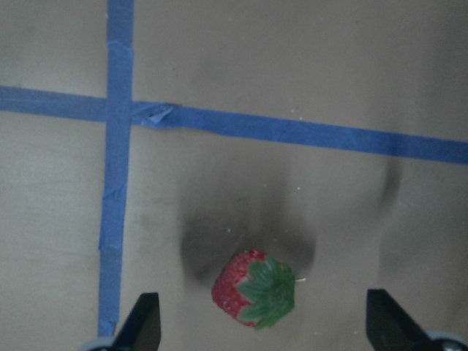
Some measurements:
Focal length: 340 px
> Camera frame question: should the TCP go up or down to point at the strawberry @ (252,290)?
up
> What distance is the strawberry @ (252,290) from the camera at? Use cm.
13.5 cm
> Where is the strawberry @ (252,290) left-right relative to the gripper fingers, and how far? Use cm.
left 0.5 cm
